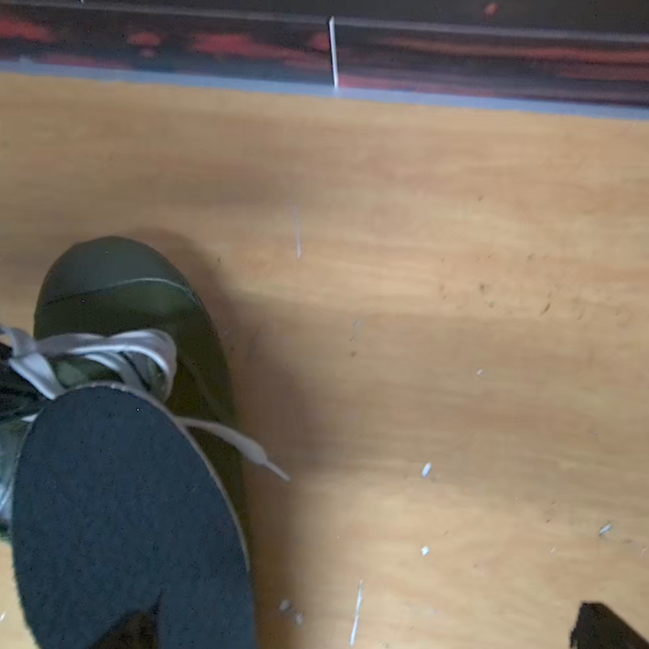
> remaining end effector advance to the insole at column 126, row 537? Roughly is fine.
Around 0.06m
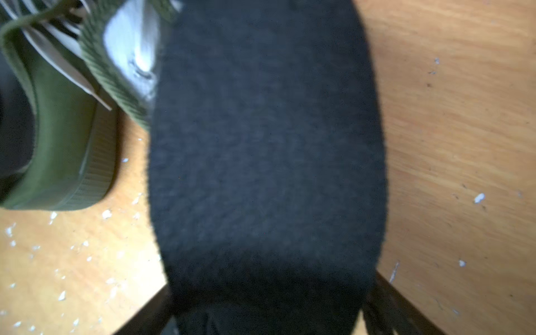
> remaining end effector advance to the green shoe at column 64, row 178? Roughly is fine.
Around 0.07m
